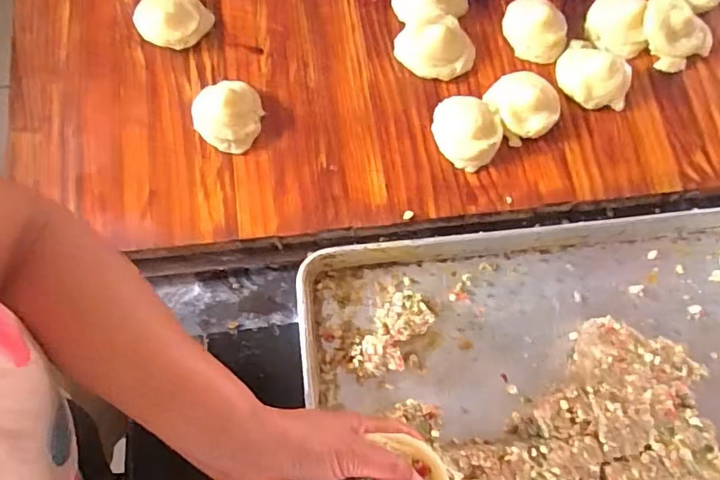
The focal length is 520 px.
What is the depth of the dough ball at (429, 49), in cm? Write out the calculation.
Opposite edges: (393, 49), (475, 49)
Actual size ≈ 9.8 cm
Size in pixels = 475 − 393 = 82 px
Depth = focal length × actual size / size in pixels = 520 × 9.8 / 82 = 62.1 cm
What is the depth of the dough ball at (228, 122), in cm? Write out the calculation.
Opposite edges: (227, 80), (228, 155)
Actual size ≈ 8.5 cm
Size in pixels = √((228 − 227)² + (155 − 80)²) = 75 px
Depth = focal length × actual size / size in pixels = 520 × 8.5 / 75 = 58.9 cm
